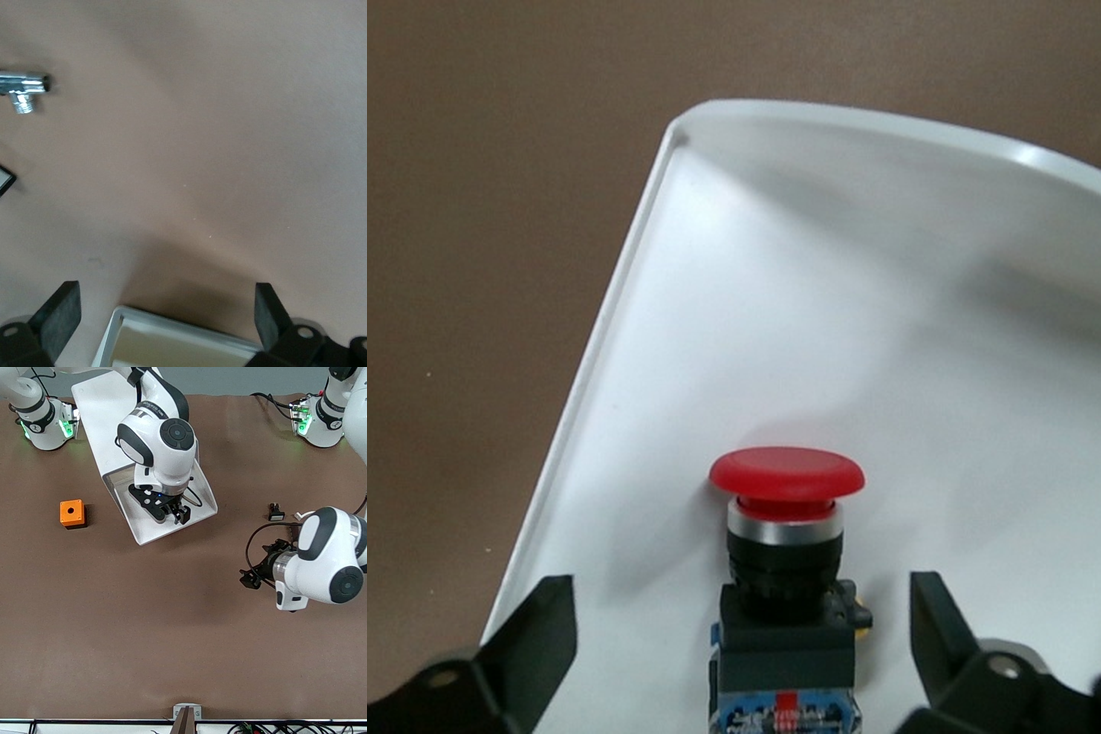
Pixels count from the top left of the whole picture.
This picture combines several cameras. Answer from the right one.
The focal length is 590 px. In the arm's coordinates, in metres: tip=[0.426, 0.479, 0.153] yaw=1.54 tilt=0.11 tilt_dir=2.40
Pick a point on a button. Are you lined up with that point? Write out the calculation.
Button: pixel (785, 538)
Going straight down, the gripper lands at: (741, 585)
Gap right in the picture ≈ 0.010 m
Gap up in the picture ≈ 0.019 m
Picture right, in the arm's axes = (cos(yaw), sin(yaw)) = (cos(1.54), sin(1.54)) = (0.031, 1.000)
Picture up, in the arm's axes = (-sin(yaw), cos(yaw)) = (-1.000, 0.031)
Move = gap right · picture right + gap up · picture up = 0.010 · (0.031, 1.000) + 0.019 · (-1.000, 0.031) = (-0.019, 0.011) m
Goal = tip + move = (0.426, 0.479) + (-0.019, 0.011) = (0.407, 0.490) m
Length of the move = √((-0.019)² + 0.011²) = 0.022 m
Lined up (within 0.02 m)? 0.022 ≥ 0.02, so no
